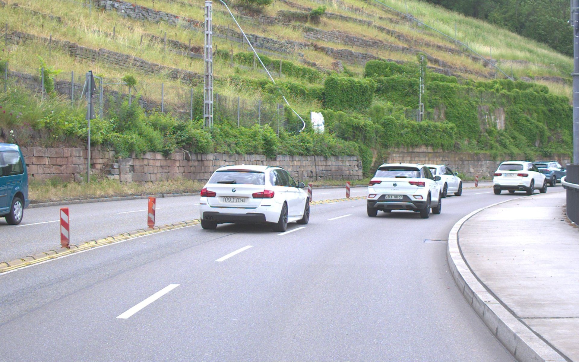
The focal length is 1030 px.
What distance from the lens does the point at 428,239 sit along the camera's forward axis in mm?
21858

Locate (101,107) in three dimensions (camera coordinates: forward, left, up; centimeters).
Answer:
(3583, 646, 241)

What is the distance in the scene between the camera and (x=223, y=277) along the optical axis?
13.9 metres

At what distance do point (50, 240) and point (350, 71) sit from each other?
57.7 metres

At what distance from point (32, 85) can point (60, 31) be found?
1909 centimetres

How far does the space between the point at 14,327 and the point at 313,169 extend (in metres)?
46.4

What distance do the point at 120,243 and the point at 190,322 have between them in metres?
9.35

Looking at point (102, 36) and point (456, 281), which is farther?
point (102, 36)

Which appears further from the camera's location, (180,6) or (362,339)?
(180,6)

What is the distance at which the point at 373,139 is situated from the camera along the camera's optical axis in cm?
6486

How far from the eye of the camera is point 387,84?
7593 cm

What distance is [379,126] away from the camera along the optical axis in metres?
64.7

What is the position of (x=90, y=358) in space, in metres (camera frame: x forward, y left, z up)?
(8.11, 1.54, -1.41)

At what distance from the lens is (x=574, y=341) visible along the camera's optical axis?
8260 millimetres

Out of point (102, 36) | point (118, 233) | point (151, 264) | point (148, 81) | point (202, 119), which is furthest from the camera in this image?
point (102, 36)

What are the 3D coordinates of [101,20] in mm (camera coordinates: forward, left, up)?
(59989, 10804, 9053)

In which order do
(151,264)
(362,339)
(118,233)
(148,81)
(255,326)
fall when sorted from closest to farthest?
1. (362,339)
2. (255,326)
3. (151,264)
4. (118,233)
5. (148,81)

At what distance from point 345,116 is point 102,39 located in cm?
1644

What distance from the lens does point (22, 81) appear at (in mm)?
33999

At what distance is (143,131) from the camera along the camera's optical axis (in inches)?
1590

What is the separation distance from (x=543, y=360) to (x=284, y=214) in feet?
47.7

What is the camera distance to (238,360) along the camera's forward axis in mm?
8129

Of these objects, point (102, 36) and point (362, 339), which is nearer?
point (362, 339)
